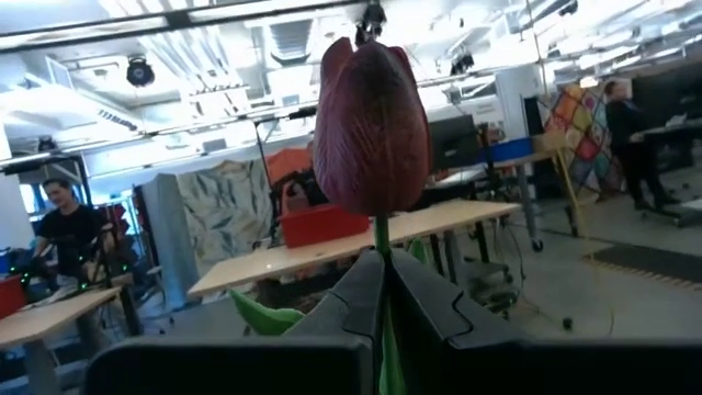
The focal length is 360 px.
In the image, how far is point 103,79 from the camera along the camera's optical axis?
165.00 inches

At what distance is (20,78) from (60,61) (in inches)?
20.04

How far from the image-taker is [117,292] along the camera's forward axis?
7.231ft

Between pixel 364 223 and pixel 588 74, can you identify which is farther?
pixel 588 74

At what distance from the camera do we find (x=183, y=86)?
465.9cm

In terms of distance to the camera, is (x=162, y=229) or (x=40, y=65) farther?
(x=162, y=229)

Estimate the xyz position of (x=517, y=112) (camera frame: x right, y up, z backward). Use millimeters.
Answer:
(2345, 1270, -5086)

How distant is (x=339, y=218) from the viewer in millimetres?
2170

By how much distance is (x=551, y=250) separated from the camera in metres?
3.498

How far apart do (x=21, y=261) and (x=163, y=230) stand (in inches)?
67.21

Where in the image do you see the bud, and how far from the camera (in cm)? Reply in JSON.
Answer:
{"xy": [371, 131], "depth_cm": 10.0}

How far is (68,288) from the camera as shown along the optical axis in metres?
2.509

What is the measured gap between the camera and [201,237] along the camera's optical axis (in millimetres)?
4530

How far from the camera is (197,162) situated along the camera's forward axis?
4550 millimetres

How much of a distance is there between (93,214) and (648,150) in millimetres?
5294

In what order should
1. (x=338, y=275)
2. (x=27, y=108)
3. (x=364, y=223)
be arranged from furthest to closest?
(x=27, y=108), (x=338, y=275), (x=364, y=223)

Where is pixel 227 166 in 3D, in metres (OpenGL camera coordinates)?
(-1.636, 0.446, -4.588)

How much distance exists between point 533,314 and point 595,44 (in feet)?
14.498
